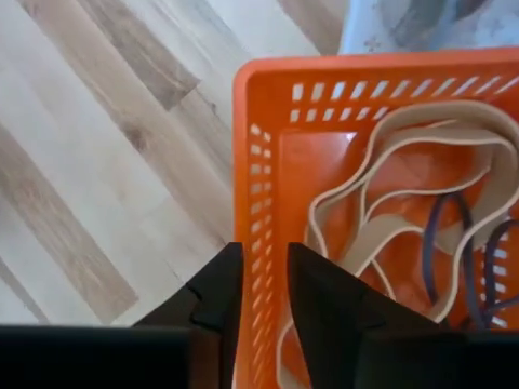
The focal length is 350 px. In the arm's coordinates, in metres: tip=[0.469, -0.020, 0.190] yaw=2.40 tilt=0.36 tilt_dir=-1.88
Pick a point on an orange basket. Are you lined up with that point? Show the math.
Orange basket: pixel (404, 88)
Where the gripper would land: (273, 231)
Offset right in the picture ≈ 0.047 m
Offset up in the picture ≈ 0.055 m
Picture right, in the arm's axes = (cos(yaw), sin(yaw)) = (cos(2.40), sin(2.40)) = (-0.737, 0.675)
Picture up, in the arm's axes = (-sin(yaw), cos(yaw)) = (-0.675, -0.737)
Move = offset right × picture right + offset up × picture up = 0.047 × (-0.737, 0.675) + 0.055 × (-0.675, -0.737) = (-0.072, -0.009) m
Goal = tip + move = (0.469, -0.020) + (-0.072, -0.009) = (0.397, -0.029) m
Distance to move = √((-0.072)² + (-0.009)²) = 0.073 m
Lined up (within 0.02 m)? 0.073 ≥ 0.02, so no
